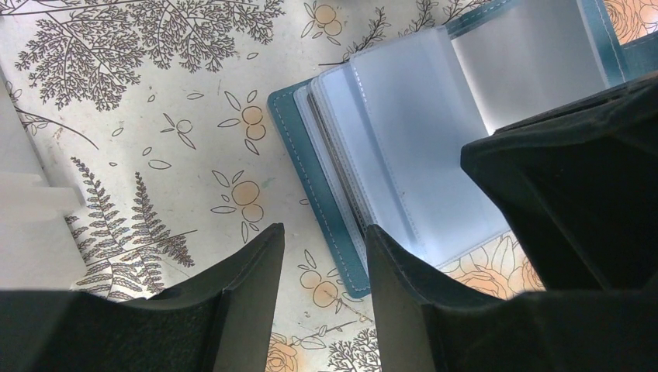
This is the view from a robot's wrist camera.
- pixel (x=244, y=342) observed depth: 0.080 m
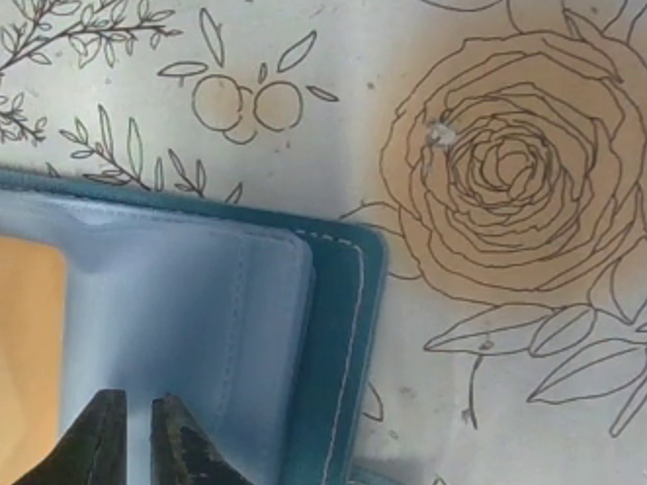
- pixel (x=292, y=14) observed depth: 0.140 m
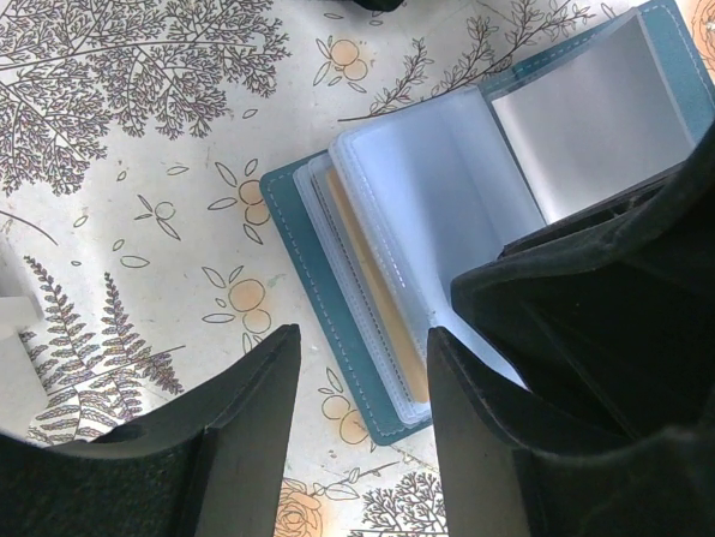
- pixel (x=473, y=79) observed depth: 0.190 m
